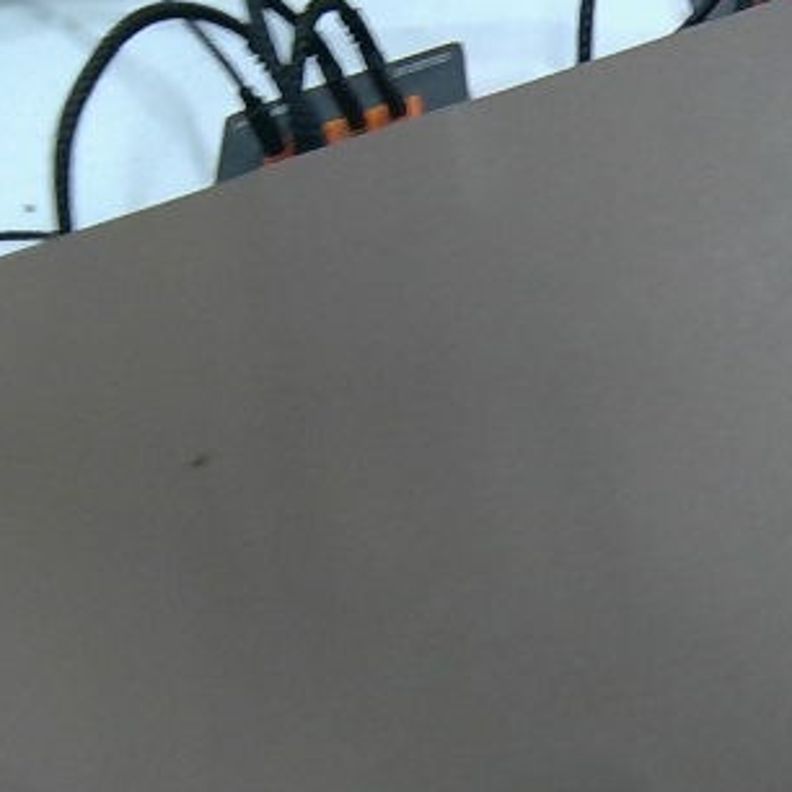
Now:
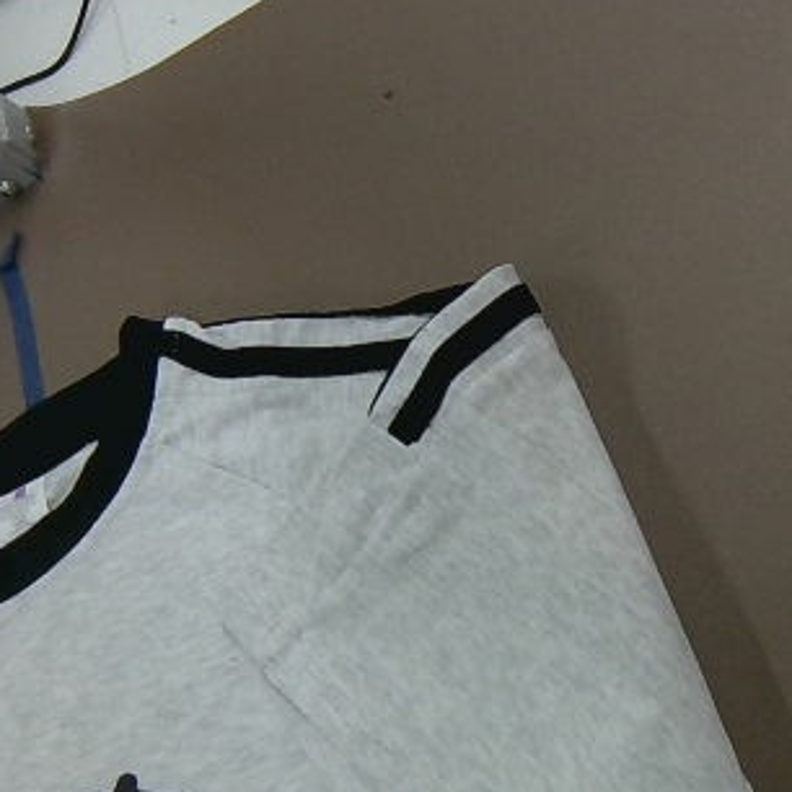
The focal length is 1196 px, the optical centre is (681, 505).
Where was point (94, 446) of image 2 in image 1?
out of view
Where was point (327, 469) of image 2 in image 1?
out of view
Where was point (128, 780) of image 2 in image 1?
out of view
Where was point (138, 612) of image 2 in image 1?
out of view
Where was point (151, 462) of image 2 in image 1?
out of view
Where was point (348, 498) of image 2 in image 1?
out of view
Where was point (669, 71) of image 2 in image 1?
[669, 540]
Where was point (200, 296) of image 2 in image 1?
out of view
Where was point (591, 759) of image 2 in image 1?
out of view
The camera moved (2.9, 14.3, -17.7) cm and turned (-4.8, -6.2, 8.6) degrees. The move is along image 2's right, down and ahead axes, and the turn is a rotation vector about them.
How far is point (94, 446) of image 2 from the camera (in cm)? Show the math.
Same point in image 1: out of view, so can't triangulate
Depth by eye: about 47.1 cm
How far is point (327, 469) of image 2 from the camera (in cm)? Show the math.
Same point in image 1: out of view, so can't triangulate
Depth by eye: about 43.4 cm
